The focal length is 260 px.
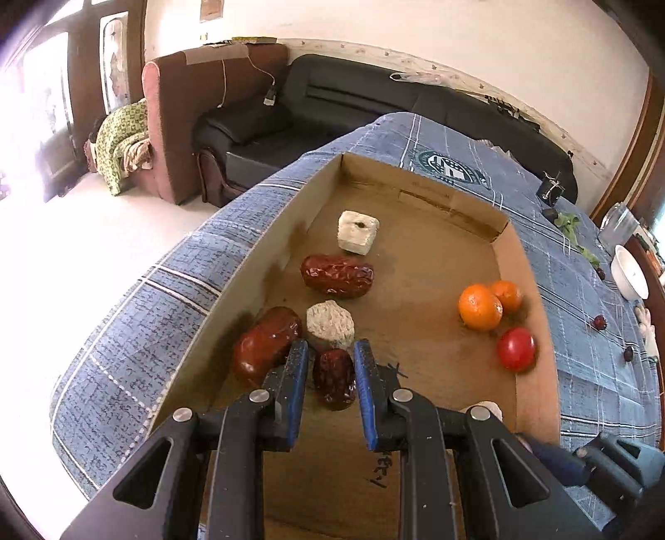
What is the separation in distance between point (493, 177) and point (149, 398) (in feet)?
1.880

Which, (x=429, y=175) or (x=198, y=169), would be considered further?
(x=198, y=169)

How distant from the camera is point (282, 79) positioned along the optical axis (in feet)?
3.872

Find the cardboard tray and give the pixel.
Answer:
(534,409)

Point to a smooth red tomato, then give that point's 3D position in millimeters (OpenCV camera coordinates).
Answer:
(515, 348), at (125, 46, 136)

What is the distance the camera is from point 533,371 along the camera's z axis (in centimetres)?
13.1

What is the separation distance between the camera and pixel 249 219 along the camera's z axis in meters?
0.197

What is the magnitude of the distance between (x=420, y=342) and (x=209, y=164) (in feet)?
4.512

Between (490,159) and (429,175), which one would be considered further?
(490,159)

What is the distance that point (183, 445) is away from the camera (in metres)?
0.052

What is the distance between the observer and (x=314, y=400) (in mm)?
120

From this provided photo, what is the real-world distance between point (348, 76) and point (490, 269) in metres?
1.389

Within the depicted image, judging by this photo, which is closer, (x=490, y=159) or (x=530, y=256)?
(x=530, y=256)

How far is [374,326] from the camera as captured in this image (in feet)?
0.505

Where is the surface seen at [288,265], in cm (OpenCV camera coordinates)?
(-3.0, -1.0, 17.4)

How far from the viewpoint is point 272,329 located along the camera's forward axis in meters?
0.117

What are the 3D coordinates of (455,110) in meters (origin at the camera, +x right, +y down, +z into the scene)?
(0.621, -0.845, 0.960)

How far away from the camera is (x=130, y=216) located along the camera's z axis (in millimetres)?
1200

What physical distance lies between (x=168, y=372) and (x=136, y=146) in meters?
1.633
